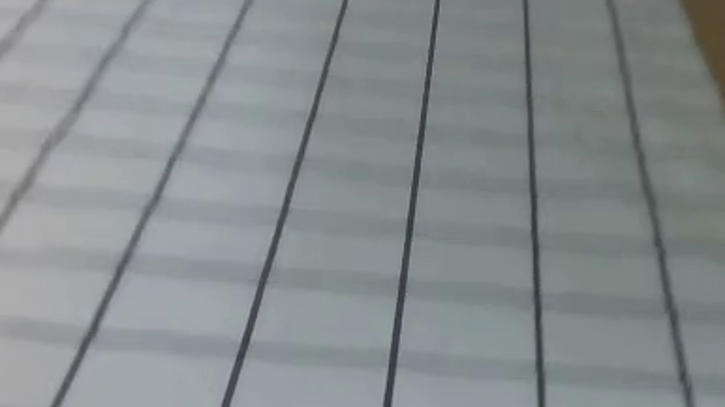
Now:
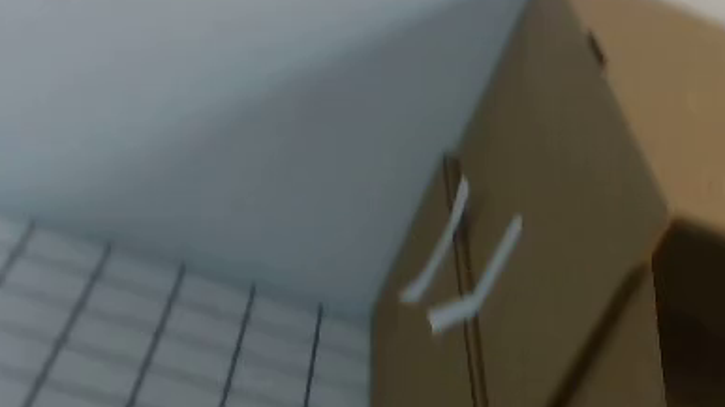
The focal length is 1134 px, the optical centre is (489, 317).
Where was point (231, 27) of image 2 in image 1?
out of view
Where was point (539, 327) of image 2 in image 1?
out of view
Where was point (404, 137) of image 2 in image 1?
out of view
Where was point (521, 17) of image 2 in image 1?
out of view
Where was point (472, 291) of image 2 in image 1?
out of view
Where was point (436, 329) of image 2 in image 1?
out of view
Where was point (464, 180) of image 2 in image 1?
out of view
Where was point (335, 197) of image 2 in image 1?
out of view
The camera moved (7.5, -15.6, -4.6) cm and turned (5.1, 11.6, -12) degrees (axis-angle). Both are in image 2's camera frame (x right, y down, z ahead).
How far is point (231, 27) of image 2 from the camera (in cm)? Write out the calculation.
Same point in image 1: out of view, so can't triangulate
Estimated depth ≈ 63.3 cm
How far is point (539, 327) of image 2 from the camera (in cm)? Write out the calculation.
Same point in image 1: out of view, so can't triangulate
Estimated depth ≈ 42.5 cm
